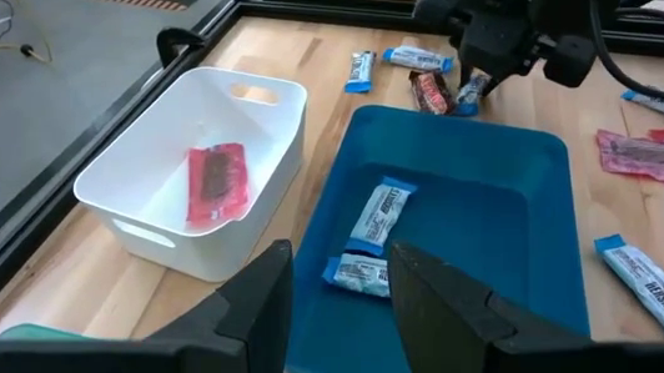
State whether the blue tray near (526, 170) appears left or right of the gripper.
right
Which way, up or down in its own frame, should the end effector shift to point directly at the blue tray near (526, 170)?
down
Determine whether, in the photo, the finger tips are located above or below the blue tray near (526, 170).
below
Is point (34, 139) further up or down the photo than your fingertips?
up
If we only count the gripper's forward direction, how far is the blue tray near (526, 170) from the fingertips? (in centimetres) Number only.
26.1
